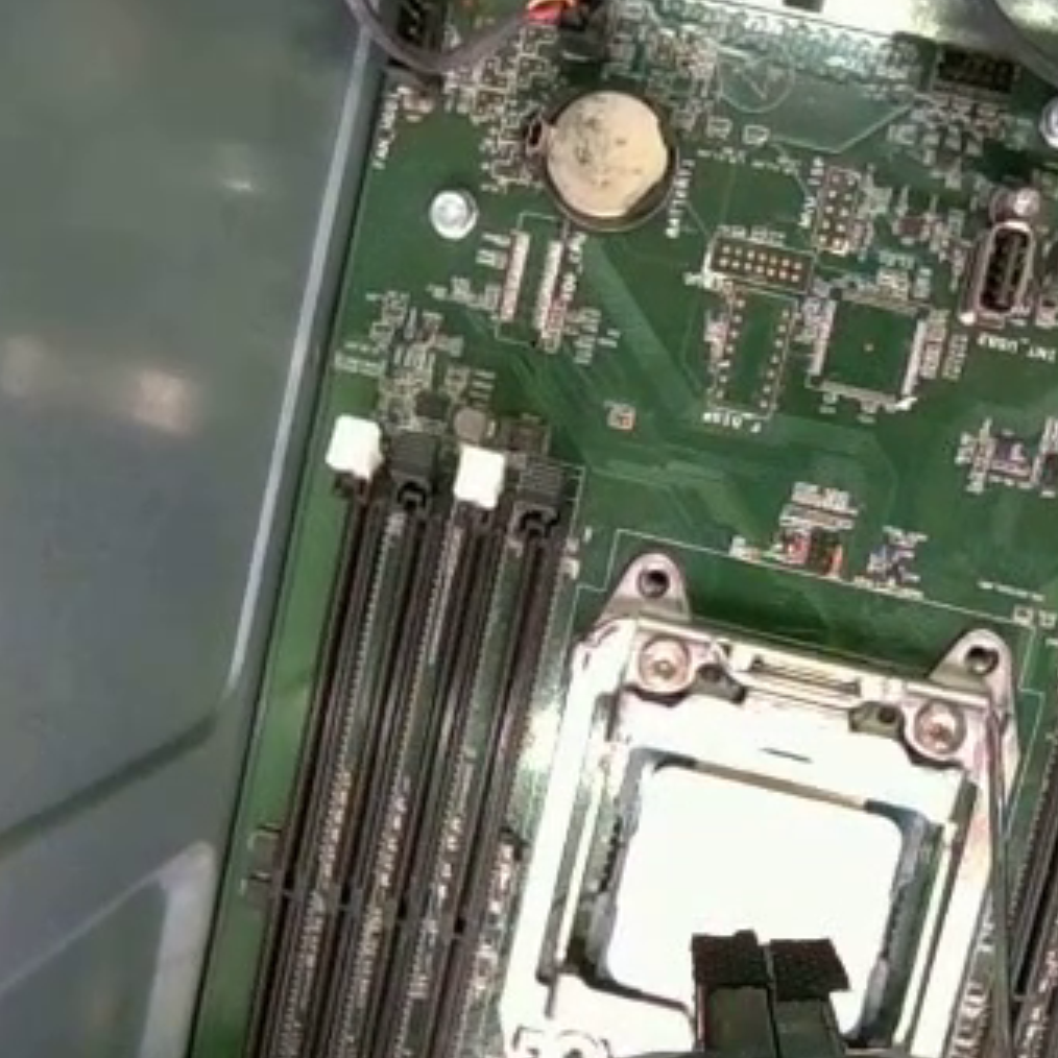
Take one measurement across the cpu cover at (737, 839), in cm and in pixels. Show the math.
Real size ≈ 7.9 cm
Edges: (538, 791), (991, 901)
Size in pixels = √((991 − 538)² + (901 − 791)²) = 466 px
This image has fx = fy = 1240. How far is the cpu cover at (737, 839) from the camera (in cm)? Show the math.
Distance from the camera = focal length × real size ÷ size in pixels = 1240 × 7.9 ÷ 466 = 21.0 cm
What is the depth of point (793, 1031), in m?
0.131
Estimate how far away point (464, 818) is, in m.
0.212
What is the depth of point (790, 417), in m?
0.206
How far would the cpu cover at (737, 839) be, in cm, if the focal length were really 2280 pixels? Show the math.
Distance from the camera = focal length × real size ÷ size in pixels = 2280 × 7.9 ÷ 466 = 38.7 cm
